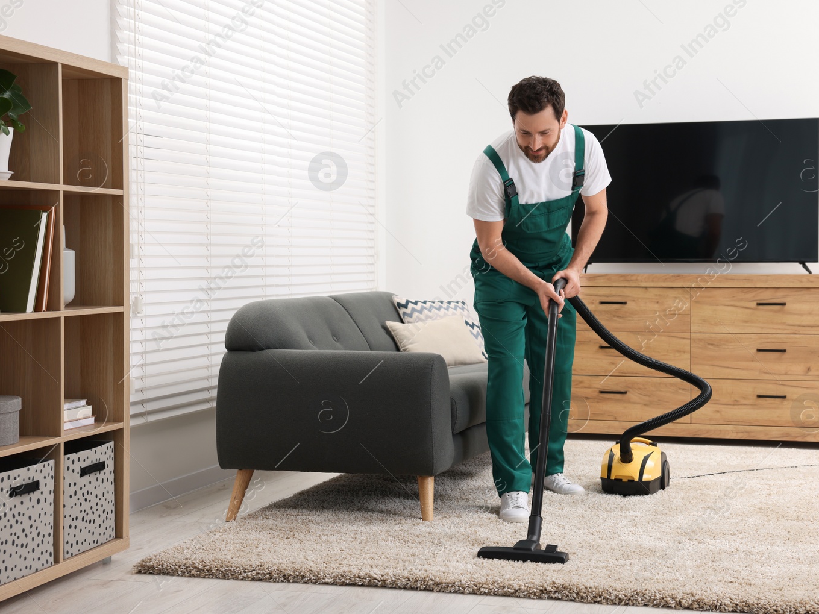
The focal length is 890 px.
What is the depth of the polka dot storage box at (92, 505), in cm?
228.3
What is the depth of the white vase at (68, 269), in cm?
226.6
